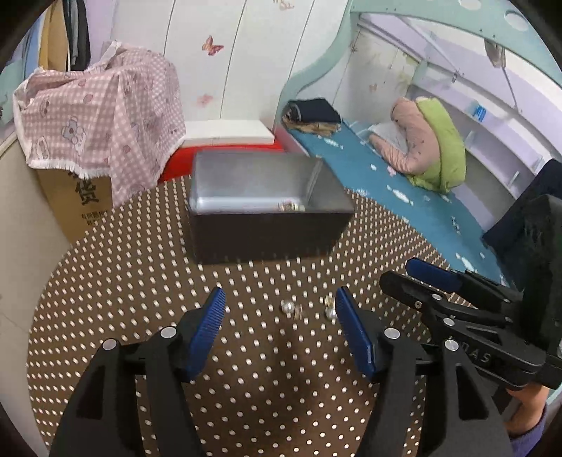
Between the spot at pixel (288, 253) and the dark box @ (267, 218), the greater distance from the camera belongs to the spot at pixel (288, 253).
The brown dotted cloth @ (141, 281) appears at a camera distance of 16 centimetres.
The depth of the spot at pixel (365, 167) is 108 centimetres.
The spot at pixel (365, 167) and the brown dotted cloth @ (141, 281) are 115 centimetres apart.
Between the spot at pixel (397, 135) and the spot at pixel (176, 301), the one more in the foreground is the spot at pixel (176, 301).
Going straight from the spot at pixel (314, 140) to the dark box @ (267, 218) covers 115 centimetres.
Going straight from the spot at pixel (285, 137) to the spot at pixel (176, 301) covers 129 centimetres.
